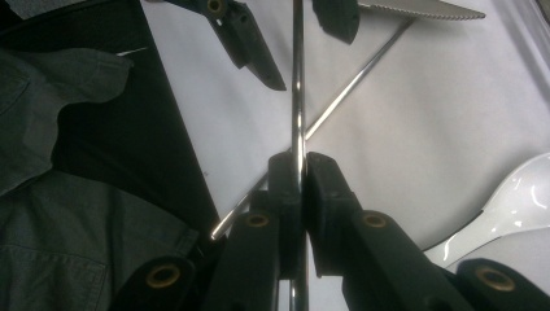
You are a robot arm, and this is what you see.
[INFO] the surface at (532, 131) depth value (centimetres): 18
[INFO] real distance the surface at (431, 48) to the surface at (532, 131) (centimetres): 8
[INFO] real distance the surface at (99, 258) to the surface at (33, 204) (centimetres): 6
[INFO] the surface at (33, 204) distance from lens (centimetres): 21
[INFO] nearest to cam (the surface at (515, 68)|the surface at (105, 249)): surface at (515, 68)
